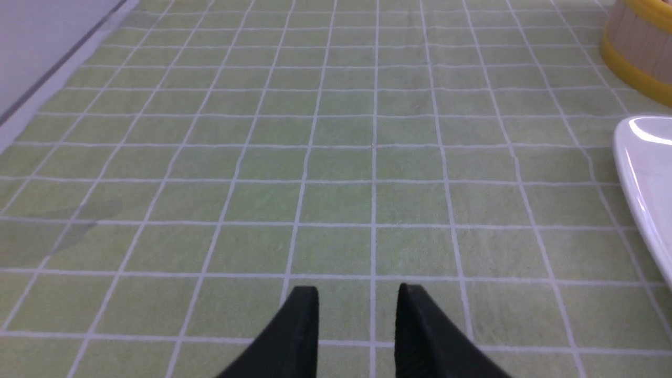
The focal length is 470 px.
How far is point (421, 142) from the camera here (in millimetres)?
344

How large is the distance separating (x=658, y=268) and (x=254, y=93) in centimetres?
30.8

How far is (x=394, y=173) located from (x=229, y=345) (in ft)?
0.505

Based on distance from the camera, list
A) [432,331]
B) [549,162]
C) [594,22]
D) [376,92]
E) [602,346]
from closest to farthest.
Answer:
[432,331] → [602,346] → [549,162] → [376,92] → [594,22]

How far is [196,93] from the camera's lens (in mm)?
400

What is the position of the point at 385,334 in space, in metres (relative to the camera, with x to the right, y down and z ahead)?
(0.023, 0.069, 0.235)

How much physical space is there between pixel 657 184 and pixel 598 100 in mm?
102

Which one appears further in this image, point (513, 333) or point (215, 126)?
point (215, 126)

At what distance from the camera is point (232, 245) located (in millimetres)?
279

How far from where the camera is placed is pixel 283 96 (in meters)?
0.393

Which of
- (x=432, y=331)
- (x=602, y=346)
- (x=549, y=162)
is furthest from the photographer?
(x=549, y=162)

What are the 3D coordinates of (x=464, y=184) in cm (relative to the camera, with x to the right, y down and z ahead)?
(8.2, -0.7, 31.0)

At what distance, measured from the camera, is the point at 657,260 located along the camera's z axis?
241 millimetres

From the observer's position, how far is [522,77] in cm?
40.2

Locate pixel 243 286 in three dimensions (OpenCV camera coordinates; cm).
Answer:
(-5.2, 5.0, 25.8)

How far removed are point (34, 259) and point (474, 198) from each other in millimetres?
267

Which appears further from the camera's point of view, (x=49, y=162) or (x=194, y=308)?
(x=49, y=162)

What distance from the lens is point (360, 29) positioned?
1.566ft

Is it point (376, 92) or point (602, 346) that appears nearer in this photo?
point (602, 346)

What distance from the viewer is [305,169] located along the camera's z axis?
32.6cm

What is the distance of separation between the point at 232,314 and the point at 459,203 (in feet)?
0.498

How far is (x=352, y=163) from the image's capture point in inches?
12.98

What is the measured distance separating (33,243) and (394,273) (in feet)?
0.706
